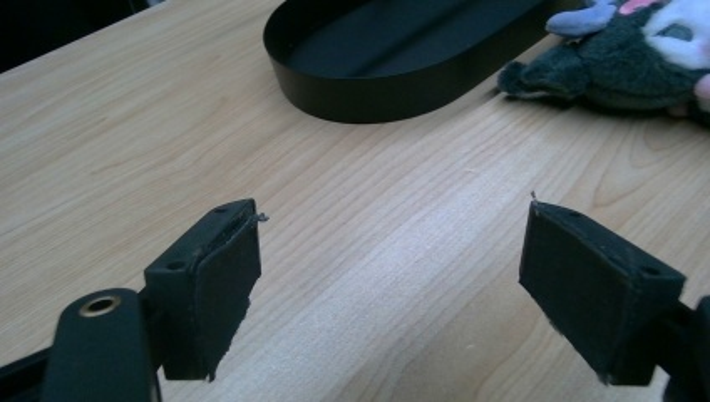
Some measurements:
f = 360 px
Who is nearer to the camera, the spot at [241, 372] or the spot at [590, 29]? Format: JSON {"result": "spot at [241, 372]"}
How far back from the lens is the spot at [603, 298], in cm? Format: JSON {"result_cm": 6.9}
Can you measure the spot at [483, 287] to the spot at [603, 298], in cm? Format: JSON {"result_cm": 7.7}
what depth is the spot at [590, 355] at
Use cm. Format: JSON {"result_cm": 7.2}
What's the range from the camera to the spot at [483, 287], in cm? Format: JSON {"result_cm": 14.4}
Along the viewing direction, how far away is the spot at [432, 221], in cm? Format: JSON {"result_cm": 16.6}
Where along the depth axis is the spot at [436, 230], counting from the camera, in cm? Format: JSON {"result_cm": 16.3}
